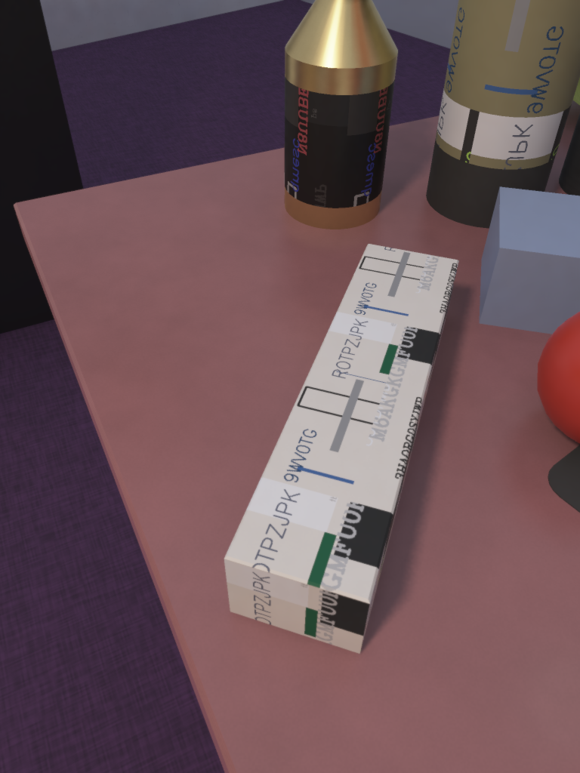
In this picture, how far from the camera is the surface at 340,525 in centimeters?
=> 21.1 cm
Estimate the distance from the camera to the surface at 392,17. (Unit: centimeters)
=> 328.7 cm
Looking at this photo, what's the depth of the box at 343,456 in centimeters?
=> 23.2 cm
please estimate depth for the surface at 570,38
(Unit: centimeters)
=> 34.0 cm
